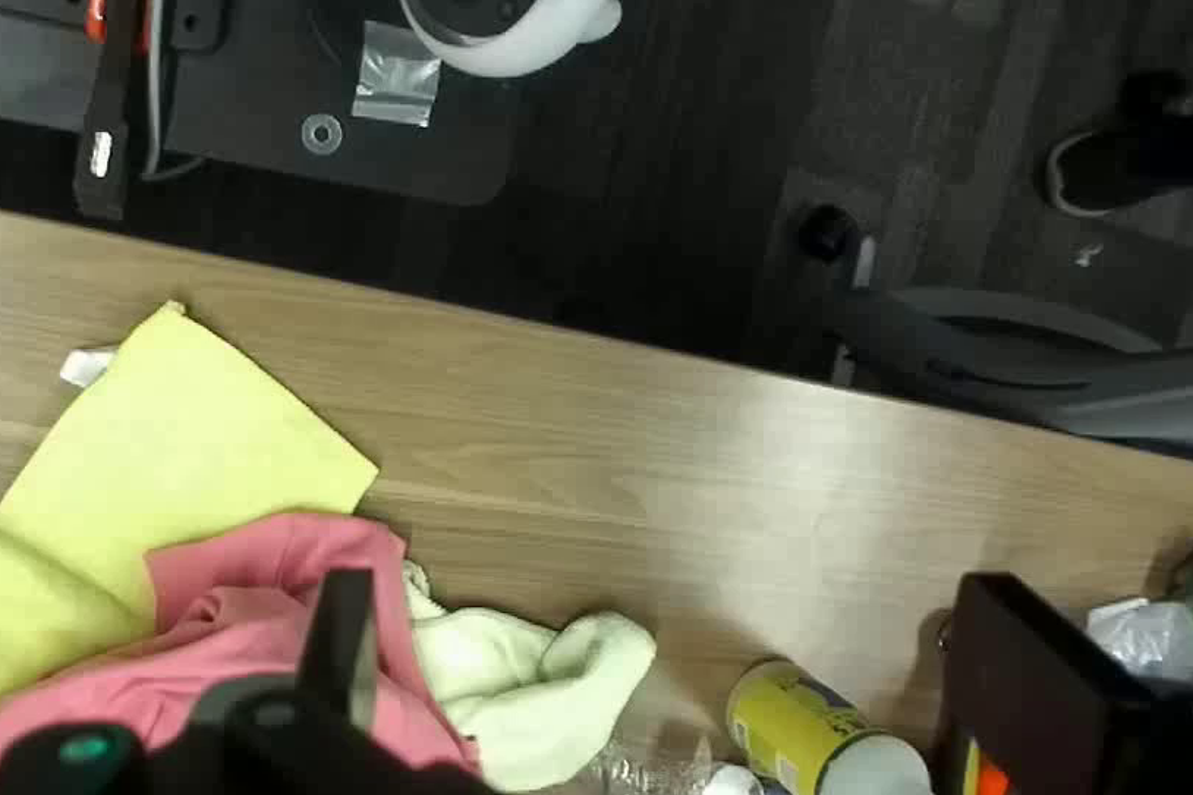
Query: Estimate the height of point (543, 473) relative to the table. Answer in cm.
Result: 0.0 cm
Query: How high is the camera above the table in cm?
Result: 59.9 cm
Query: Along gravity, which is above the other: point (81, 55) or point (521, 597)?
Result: Point (81, 55)
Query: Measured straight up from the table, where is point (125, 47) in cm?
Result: 8.3 cm
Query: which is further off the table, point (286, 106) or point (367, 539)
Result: Point (286, 106)
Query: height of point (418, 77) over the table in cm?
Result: 5.7 cm
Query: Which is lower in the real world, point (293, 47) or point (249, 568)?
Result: Point (249, 568)
